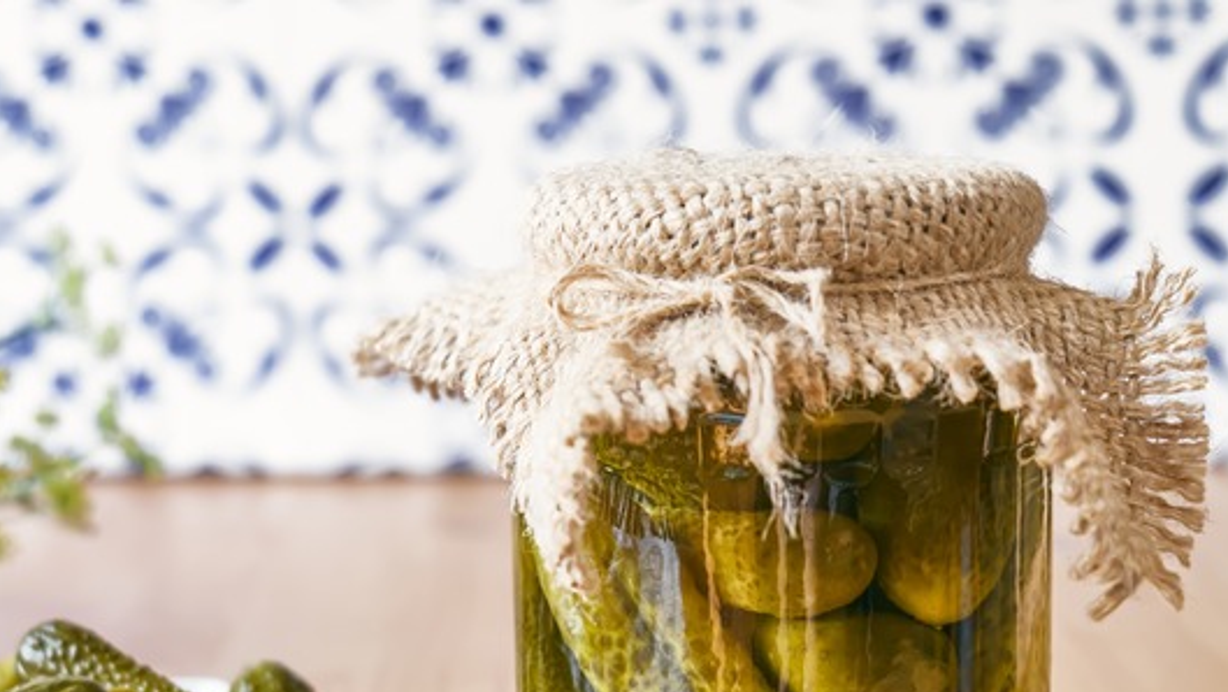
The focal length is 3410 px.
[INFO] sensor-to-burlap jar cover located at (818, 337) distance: 0.586 meters.
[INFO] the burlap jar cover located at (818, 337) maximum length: 0.147 meters.
